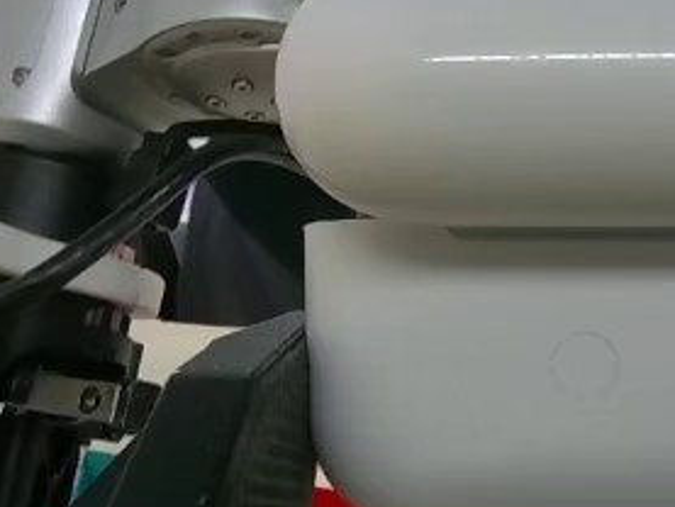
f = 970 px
(1) Which has the larger depth value, the point at <93, 140> or the point at <427, 376>?
Solution: the point at <93, 140>
(2) closest to cam between the point at <23, 449> and the point at <520, 49>?
Solution: the point at <520, 49>
(3) What is the direct line distance between the point at <366, 413> and the point at <495, 198>, in millimeters?
Solution: about 23 millimeters
(4) How far is the point at <291, 400> from where the picture was taken, in millimeters?
Solution: about 88 millimeters
